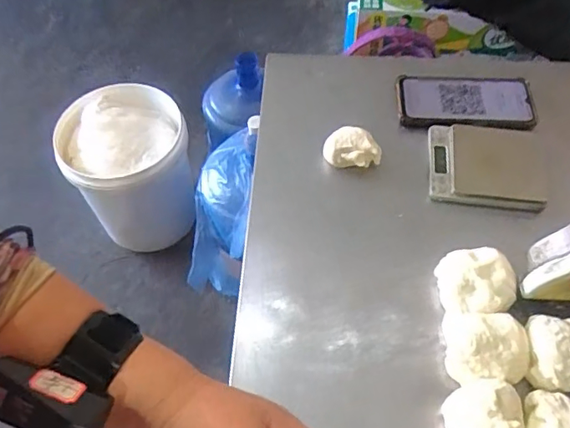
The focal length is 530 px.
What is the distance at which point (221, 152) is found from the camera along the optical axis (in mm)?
1175

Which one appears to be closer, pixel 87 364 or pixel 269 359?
pixel 87 364

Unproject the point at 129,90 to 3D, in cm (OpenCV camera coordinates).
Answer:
(-38.1, -30.3, 130.8)

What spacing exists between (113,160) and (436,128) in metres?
0.81

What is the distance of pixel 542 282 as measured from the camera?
1.582 feet

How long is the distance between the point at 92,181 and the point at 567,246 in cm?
98.7

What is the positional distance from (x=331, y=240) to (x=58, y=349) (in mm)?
316

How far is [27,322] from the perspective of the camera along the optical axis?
32.9 centimetres

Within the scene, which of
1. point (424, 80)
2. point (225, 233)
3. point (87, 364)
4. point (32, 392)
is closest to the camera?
point (32, 392)

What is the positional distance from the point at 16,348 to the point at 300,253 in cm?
30.6

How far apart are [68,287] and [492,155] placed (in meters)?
0.48

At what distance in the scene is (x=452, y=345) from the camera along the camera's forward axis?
19.16 inches

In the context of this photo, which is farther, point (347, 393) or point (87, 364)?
point (347, 393)

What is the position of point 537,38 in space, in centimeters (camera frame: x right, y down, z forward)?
(48.3, -33.6, 101.6)

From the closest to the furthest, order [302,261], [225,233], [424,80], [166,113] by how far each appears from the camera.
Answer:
[302,261] → [424,80] → [225,233] → [166,113]

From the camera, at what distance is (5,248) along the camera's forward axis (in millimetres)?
346

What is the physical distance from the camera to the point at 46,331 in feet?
1.09

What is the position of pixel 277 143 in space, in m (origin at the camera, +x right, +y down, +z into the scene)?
(-0.010, -0.102, 0.770)

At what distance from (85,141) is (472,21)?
0.87 m

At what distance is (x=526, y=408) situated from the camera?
45.9 cm

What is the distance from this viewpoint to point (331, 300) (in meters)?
0.54

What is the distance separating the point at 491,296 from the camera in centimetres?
49.8

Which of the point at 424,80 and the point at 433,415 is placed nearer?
the point at 433,415
